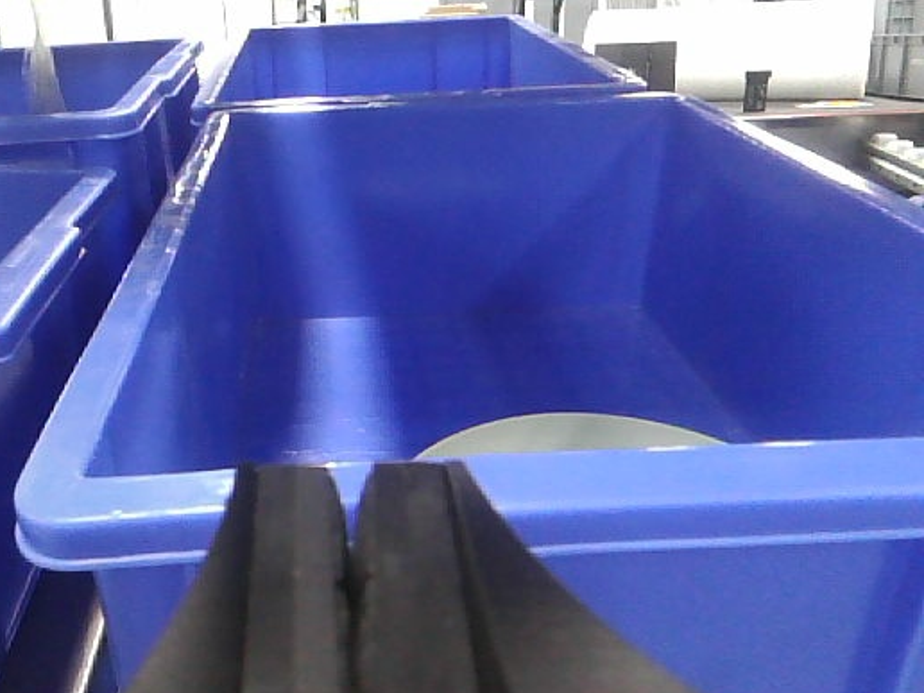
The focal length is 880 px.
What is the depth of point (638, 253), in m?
0.68
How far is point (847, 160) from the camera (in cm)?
113.8
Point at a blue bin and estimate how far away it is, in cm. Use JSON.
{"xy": [491, 54], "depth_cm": 103.8}
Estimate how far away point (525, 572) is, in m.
0.09
